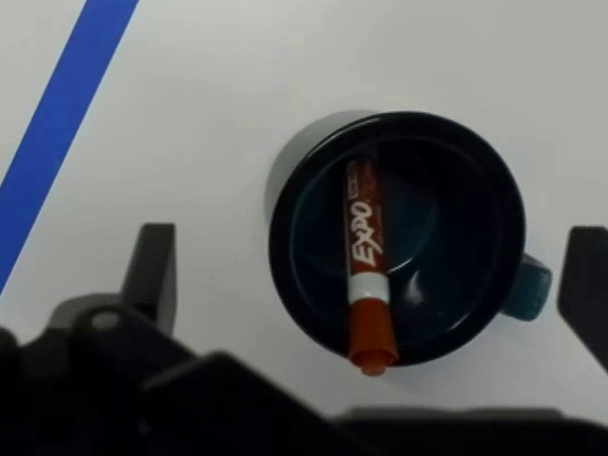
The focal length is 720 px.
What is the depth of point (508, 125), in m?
0.372
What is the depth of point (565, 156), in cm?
37.5
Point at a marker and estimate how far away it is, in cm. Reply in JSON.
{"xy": [367, 237], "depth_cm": 30.8}
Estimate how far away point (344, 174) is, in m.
0.339
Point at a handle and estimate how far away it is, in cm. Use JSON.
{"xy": [525, 288], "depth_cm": 31.0}
